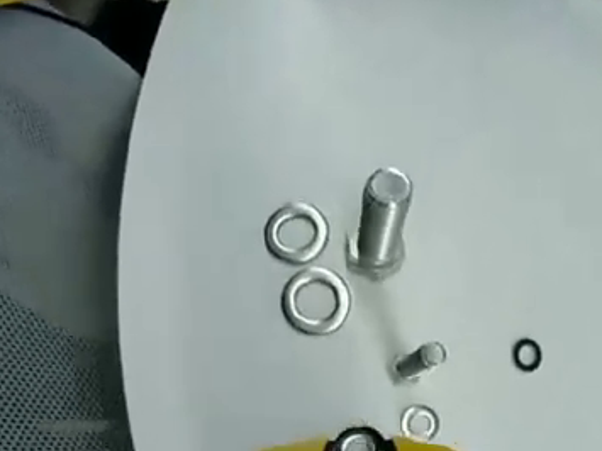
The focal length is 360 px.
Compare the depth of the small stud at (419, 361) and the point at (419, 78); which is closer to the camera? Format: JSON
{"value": "small stud at (419, 361)"}
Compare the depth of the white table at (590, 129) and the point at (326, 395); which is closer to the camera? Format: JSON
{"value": "point at (326, 395)"}
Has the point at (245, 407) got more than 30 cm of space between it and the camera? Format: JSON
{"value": false}
